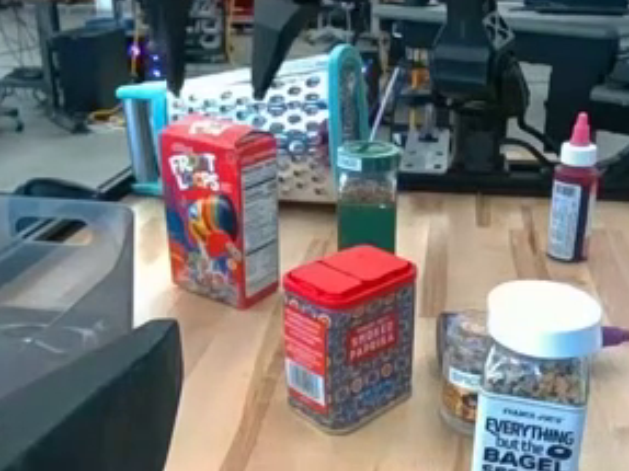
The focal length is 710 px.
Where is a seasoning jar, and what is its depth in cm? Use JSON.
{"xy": [544, 316], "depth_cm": 29.9}
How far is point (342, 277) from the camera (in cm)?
38.2
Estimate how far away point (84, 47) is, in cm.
356.8
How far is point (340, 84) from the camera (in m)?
0.64
